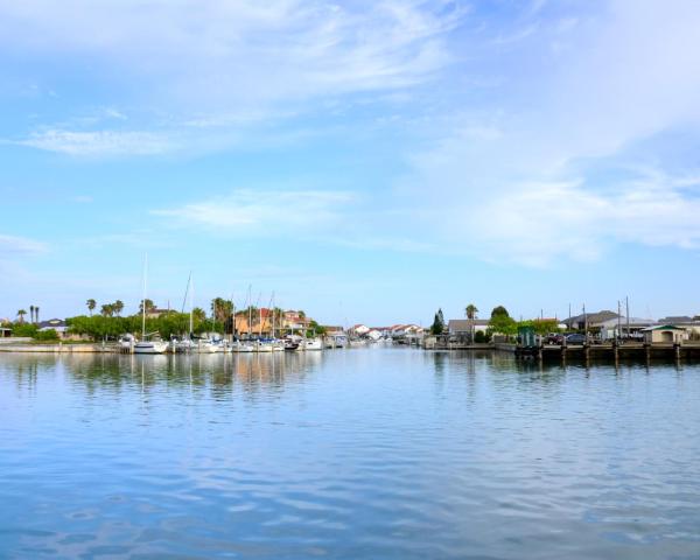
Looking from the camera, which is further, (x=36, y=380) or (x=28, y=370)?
(x=28, y=370)

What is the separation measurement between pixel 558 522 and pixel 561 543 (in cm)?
158

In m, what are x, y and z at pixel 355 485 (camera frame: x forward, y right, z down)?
(19.62, 0.15, 6.01)

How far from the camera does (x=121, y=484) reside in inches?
794

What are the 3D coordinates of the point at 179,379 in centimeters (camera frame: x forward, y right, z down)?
(6294, -1600, 934)

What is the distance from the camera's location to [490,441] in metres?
27.3

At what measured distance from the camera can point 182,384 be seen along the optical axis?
5778 centimetres

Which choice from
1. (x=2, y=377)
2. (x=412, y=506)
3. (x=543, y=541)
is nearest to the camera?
(x=543, y=541)

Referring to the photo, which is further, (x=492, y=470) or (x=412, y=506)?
(x=492, y=470)

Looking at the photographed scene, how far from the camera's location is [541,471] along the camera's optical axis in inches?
845

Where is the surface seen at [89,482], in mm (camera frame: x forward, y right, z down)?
(20578, -7982, 6196)

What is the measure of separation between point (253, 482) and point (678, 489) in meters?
12.3

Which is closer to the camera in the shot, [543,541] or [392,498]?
[543,541]

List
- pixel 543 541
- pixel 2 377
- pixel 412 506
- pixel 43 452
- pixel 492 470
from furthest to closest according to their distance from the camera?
pixel 2 377 > pixel 43 452 > pixel 492 470 > pixel 412 506 > pixel 543 541

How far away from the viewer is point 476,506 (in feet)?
57.0

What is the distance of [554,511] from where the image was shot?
55.3 ft

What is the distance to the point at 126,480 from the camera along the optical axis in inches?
819

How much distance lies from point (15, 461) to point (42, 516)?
8086 mm

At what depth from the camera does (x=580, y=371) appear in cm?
7469

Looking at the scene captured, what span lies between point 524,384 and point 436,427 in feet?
92.7

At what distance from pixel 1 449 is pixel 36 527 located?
1202cm

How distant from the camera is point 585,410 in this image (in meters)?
38.1

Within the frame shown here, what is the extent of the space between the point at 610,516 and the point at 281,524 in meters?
8.07
